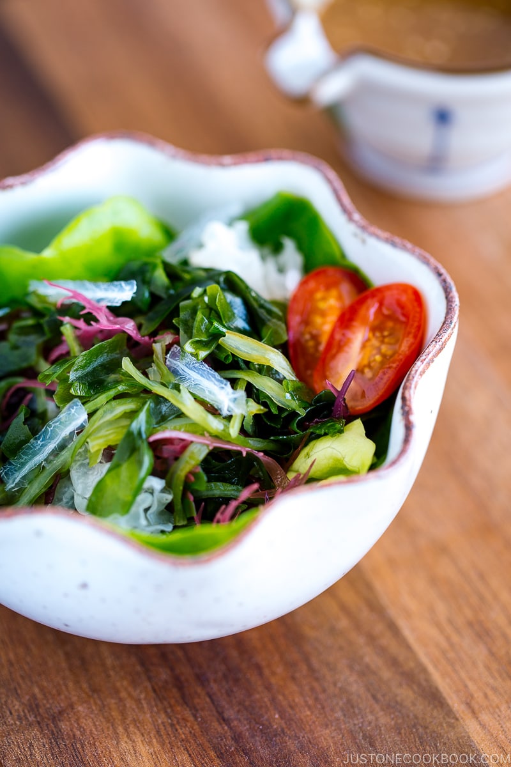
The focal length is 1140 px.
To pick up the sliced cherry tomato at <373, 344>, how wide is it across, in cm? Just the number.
2.0

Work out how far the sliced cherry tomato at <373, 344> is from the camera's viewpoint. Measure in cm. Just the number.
26.4

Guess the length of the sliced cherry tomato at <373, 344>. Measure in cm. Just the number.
3.0

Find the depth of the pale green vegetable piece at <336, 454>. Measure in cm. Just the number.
24.2

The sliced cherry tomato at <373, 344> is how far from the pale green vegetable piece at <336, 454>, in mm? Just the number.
34

